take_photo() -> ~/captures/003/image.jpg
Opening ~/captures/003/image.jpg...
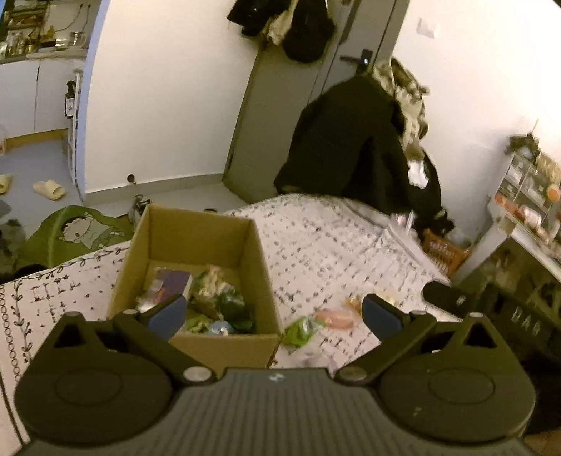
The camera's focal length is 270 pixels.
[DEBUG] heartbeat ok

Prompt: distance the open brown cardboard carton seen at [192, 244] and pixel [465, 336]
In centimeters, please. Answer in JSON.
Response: {"answer_cm": 35.2}

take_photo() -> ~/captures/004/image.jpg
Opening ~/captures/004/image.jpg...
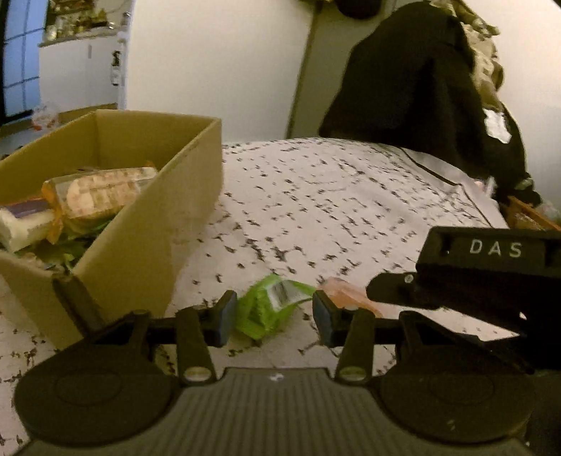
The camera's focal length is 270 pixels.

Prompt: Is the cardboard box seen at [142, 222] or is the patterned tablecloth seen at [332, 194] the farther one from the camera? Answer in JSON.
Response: {"answer": "patterned tablecloth"}

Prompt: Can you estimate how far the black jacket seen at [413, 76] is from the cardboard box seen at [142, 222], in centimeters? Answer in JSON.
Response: {"answer_cm": 46.8}

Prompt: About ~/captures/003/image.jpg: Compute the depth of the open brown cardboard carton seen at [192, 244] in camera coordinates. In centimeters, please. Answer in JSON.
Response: {"answer_cm": 36.4}

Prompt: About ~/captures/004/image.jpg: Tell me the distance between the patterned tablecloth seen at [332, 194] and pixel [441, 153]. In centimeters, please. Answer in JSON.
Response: {"answer_cm": 26.1}

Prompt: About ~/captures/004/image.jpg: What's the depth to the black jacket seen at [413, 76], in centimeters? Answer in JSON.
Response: {"answer_cm": 36.3}

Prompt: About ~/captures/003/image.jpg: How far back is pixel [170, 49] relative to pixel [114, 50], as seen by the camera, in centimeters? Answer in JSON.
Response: {"answer_cm": 18.8}

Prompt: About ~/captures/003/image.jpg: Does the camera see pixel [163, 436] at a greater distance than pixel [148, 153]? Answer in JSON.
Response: {"answer": false}

